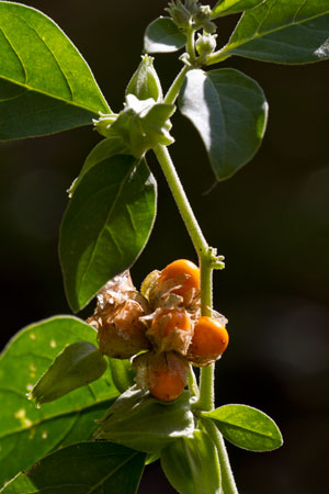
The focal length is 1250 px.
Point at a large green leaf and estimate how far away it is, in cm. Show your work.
Location: (105, 225)
Edge pixels: (71, 306), (134, 158)
Size in pixels = √((134 − 71)² + (306 − 158)²) = 161 px
Physical size ≈ 2.5 cm
Distance from the camera = focal length × physical size ÷ size in pixels = 1250 × 2.5 ÷ 161 = 19.4 cm
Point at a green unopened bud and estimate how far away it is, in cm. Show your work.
Location: (69, 372)
Edge pixels: (32, 399), (99, 350)
Size in pixels = √((99 − 32)² + (399 − 350)²) = 83 px
Physical size ≈ 1.4 cm
Distance from the camera = focal length × physical size ÷ size in pixels = 1250 × 1.4 ÷ 83 = 21.1 cm
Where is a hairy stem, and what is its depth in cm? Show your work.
Location: (181, 200)
Edge pixels: (158, 145), (204, 254)
Size in pixels = √((204 − 158)² + (254 − 145)²) = 118 px
Physical size ≈ 1.9 cm
Distance from the camera = focal length × physical size ÷ size in pixels = 1250 × 1.9 ÷ 118 = 20.1 cm
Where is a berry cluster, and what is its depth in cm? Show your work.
Location: (159, 327)
Edge pixels: (110, 280), (201, 366)
Size in pixels = √((201 − 110)² + (366 − 280)²) = 125 px
Physical size ≈ 2.0 cm
Distance from the camera = focal length × physical size ÷ size in pixels = 1250 × 2.0 ÷ 125 = 20.0 cm
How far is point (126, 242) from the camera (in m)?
0.199
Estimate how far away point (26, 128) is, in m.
0.211
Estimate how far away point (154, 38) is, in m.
0.200
